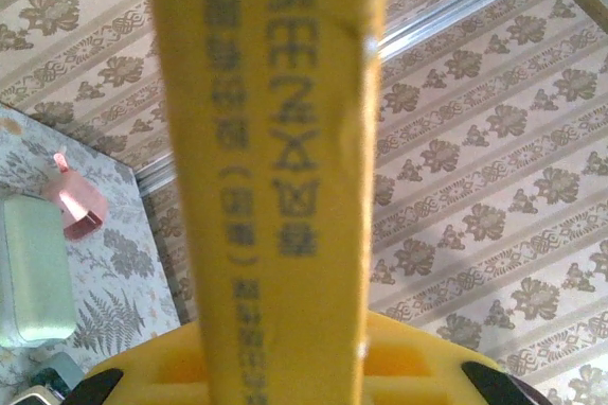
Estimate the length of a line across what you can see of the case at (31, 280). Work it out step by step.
Real size ≈ 16.7 cm
Endpoints: (26, 196), (35, 346)
Size in pixels = sqrt((35 - 26)^2 + (346 - 196)^2) = 150 px
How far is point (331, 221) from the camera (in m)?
0.042
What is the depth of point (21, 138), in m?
0.592
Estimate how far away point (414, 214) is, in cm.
75.1
